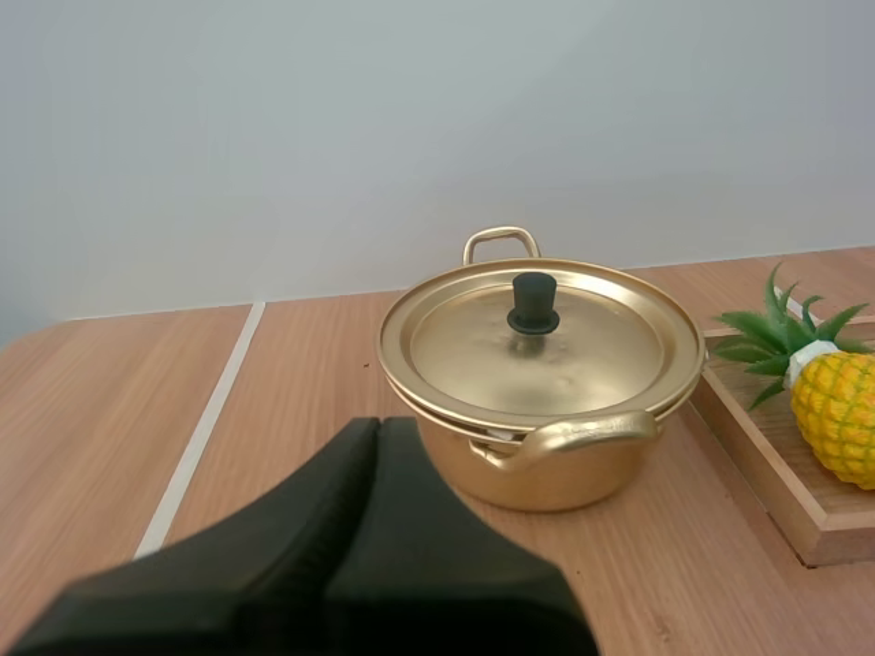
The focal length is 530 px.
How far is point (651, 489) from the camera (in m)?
0.284
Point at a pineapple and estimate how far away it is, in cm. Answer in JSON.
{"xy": [825, 368], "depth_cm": 26.4}
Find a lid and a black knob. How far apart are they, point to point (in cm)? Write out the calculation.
Lid: at (529, 342), depth ~ 27.7 cm
Black knob: at (533, 315), depth ~ 28.0 cm
Gap in the image plane ~ 1.5 cm
Depth gap = 28.0 - 27.7 = 0.3 cm
Distance = sqrt(gap in the image plane**2 + depth gap**2) = sqrt(1.5**2 + 0.3**2) = 1.5 cm
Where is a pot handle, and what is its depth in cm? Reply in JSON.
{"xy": [563, 436], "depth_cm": 20.3}
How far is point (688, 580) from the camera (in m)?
0.239
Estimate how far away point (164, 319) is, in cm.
48.9
